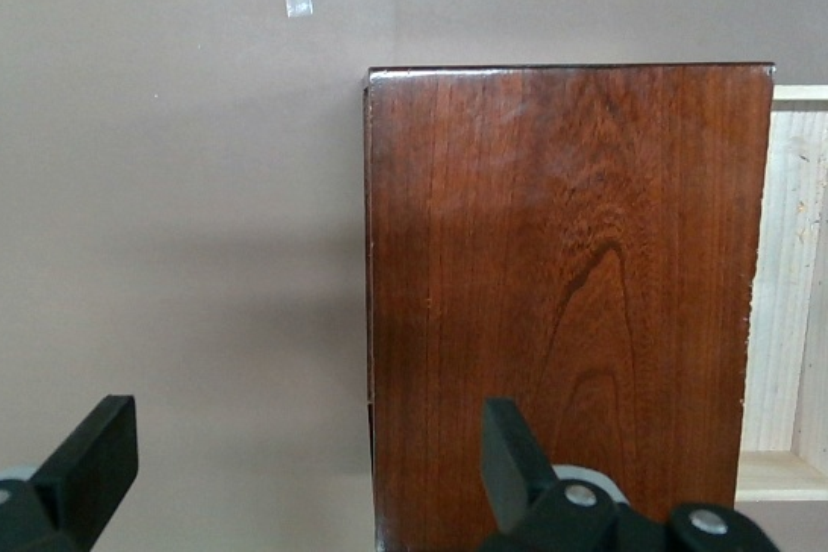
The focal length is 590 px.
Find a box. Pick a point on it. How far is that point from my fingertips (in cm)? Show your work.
Where the fingertips would meet: pixel (310, 416), depth ≈ 16.4 cm
Box: pixel (563, 296), depth ≈ 38.7 cm
Forward = object depth - fingertip depth = 38.7 - 16.4 = 22.3 cm
Right of the fingertips ≈ 15.3 cm
Down from the fingertips ≈ 0.5 cm
Distance = √(forward² + right² + down²) = √(22.3² + 15.3² + 0.5²) = 27.0 cm
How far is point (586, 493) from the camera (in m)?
0.102
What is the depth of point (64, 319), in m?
0.603
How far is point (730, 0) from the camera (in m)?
0.560
